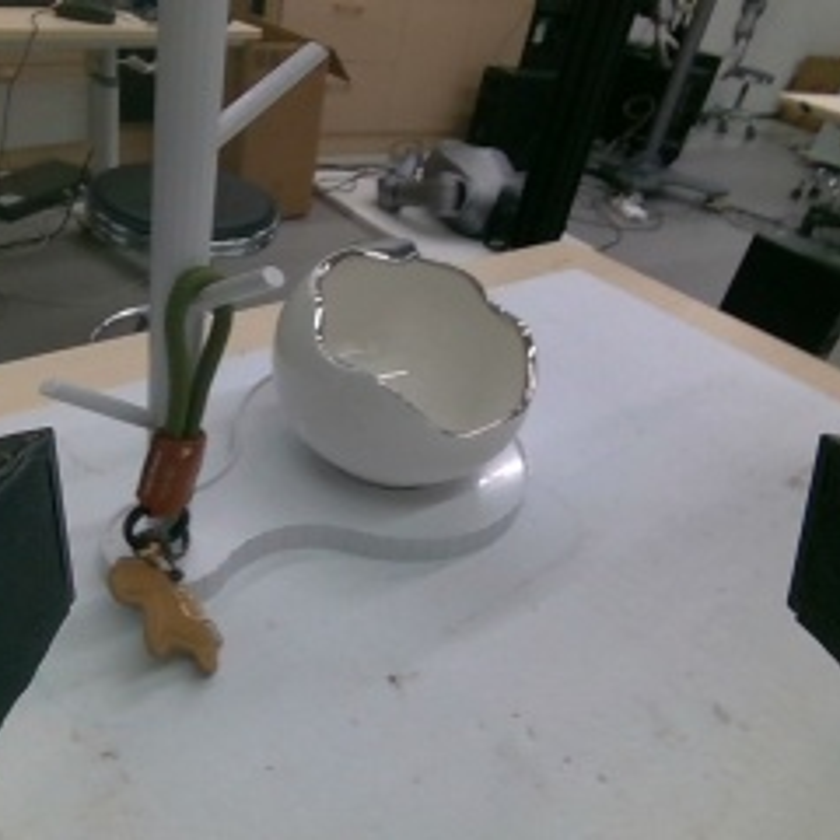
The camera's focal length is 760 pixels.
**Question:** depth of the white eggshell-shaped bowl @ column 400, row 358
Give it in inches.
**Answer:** 17

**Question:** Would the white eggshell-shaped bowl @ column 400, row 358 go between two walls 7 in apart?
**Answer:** yes

